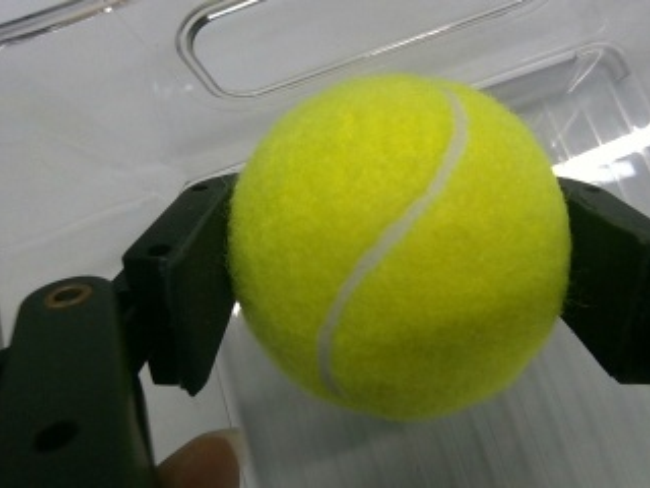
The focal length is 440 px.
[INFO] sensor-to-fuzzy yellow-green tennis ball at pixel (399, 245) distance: 73 mm
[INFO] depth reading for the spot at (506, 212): 75 mm
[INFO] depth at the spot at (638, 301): 73 mm
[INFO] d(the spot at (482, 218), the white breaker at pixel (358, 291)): white breaker not visible
